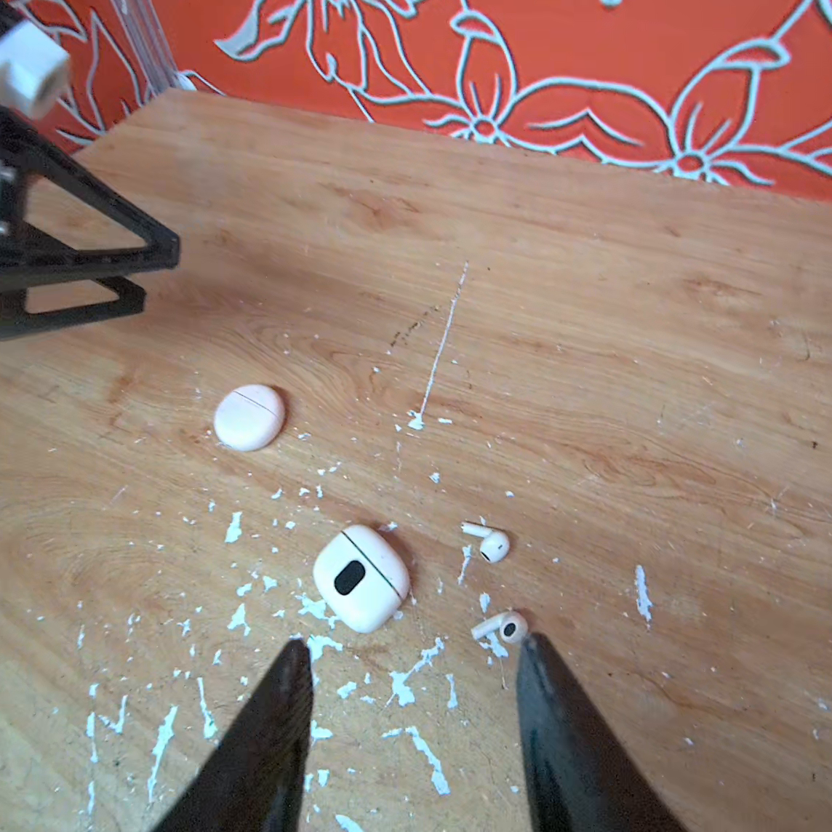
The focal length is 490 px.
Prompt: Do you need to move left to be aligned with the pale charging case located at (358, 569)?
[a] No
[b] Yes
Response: b

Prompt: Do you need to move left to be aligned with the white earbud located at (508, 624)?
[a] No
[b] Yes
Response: a

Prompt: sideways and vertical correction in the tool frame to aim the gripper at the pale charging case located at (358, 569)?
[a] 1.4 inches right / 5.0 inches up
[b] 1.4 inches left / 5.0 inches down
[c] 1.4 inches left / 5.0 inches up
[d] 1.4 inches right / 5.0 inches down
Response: b

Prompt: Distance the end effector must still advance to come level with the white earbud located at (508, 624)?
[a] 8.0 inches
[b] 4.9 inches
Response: b

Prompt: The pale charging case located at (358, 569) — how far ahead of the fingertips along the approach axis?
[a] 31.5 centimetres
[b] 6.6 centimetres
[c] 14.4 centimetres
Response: c

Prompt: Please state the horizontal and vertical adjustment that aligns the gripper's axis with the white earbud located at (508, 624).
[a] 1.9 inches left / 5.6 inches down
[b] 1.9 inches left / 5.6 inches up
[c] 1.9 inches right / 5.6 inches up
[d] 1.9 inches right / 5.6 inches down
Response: d

